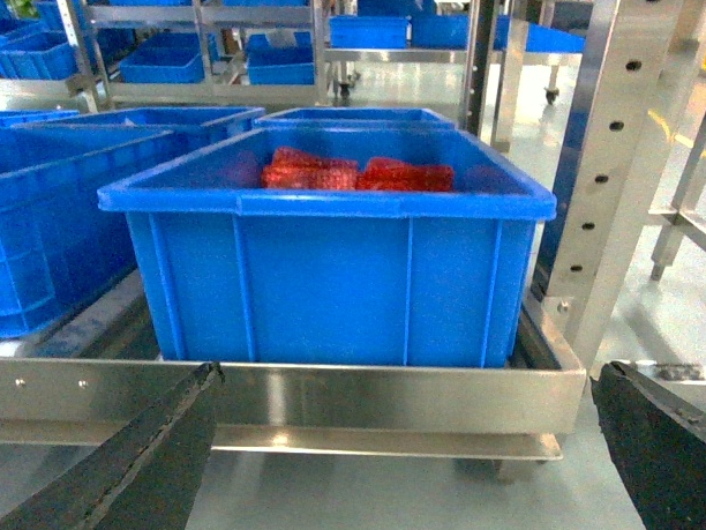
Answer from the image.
1. How far away does the perforated steel post at (616, 157) sit from the point where this was shot? No need to be exact. Don't use digits.
forty-two centimetres
2. What's the distance to the point at (492, 273) from the camera position? No need to be exact. Don't use digits.
thirty-six centimetres
3. Guess how far the point at (560, 181) is from the lens. No need to be exact. Don't use digits.
forty-seven centimetres
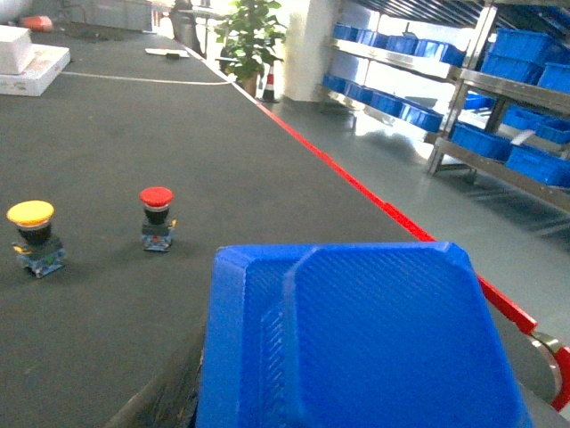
4. How far away does the red push button at (157, 217) sit from the point where this was shot? No need to be exact. Don't use digits.
forty-four centimetres
5. What's the distance to the dark conveyor belt at (133, 143) from the camera position? No need to be exact. Don't use digits.
seventy-nine centimetres
6. Guess how far the point at (123, 217) is from the lens. No need to be exact. Don't use digits.
fifty-three centimetres
